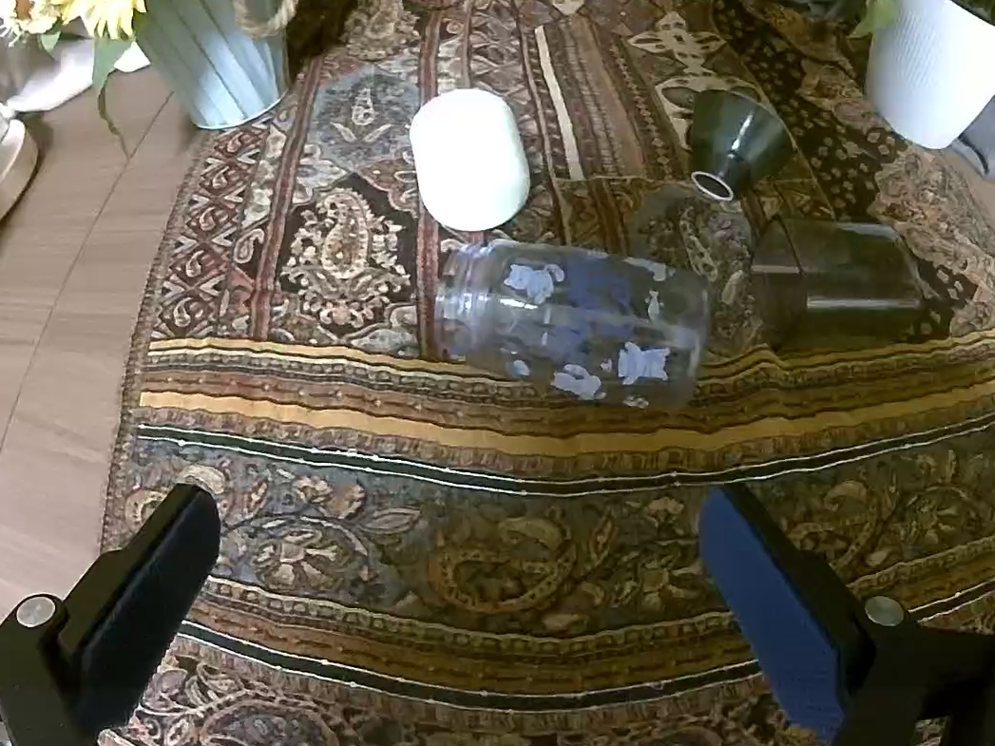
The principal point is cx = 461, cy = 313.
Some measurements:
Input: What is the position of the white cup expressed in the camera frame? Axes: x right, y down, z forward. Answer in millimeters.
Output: (5, -96, 322)
